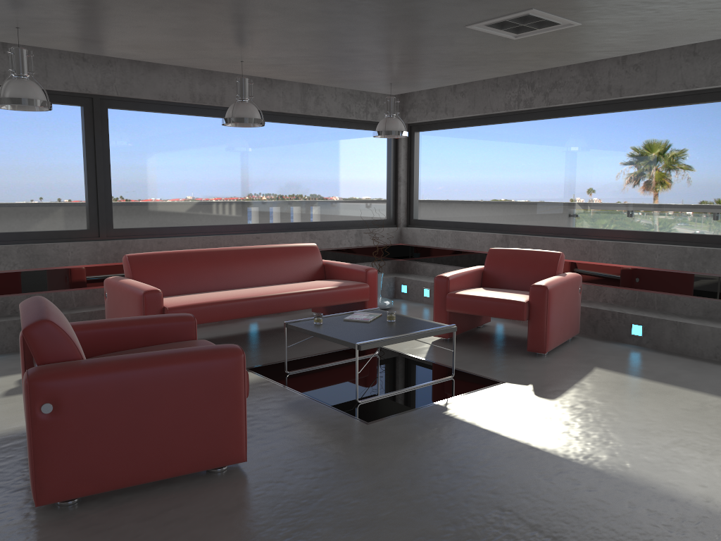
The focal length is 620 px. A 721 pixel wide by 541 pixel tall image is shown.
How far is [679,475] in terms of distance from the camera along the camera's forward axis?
3304 millimetres

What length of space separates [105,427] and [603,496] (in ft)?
7.99

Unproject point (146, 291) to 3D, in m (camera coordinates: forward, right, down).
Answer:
(5.21, -1.78, 0.18)

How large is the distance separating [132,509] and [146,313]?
2507 mm

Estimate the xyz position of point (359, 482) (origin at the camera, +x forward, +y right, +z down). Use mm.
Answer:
(3212, -5, 1092)

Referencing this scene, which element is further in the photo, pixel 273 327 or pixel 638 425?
pixel 273 327

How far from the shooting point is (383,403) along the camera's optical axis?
14.5 feet

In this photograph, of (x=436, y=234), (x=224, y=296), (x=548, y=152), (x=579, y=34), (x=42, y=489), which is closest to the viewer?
(x=42, y=489)

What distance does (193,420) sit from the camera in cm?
317

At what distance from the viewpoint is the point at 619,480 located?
3.25 meters

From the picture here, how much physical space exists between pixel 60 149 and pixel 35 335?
13.0 ft

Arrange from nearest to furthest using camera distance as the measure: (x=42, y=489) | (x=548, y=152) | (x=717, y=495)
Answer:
1. (x=42, y=489)
2. (x=717, y=495)
3. (x=548, y=152)

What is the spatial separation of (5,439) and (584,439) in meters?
3.50

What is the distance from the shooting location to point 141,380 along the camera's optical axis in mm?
3023

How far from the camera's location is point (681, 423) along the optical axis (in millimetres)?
4065

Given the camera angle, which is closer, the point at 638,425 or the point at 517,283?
the point at 638,425

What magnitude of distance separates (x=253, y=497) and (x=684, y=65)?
555 centimetres

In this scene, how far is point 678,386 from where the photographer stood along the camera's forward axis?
15.9ft

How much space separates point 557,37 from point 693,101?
2196 mm

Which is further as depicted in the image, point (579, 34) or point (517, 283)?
point (517, 283)

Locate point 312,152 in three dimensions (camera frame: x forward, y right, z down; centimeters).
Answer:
(824, -63, -156)

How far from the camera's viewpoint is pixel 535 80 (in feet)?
23.7

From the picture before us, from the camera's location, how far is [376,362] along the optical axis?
5.49 meters
